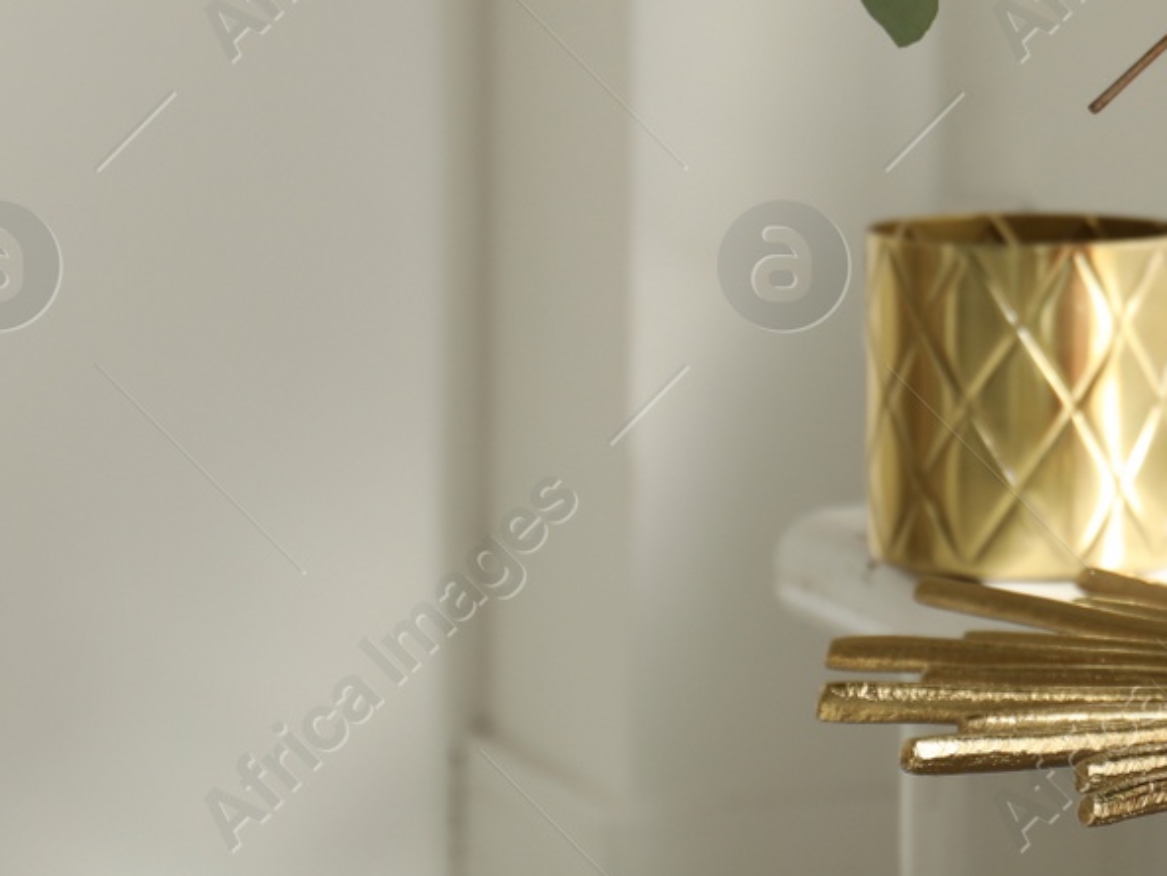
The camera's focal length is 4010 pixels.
**Question:** Find the distance between the gold votive holder at column 1031, row 393 and the camera. Report lengths in m.
**Answer:** around 1.22 metres

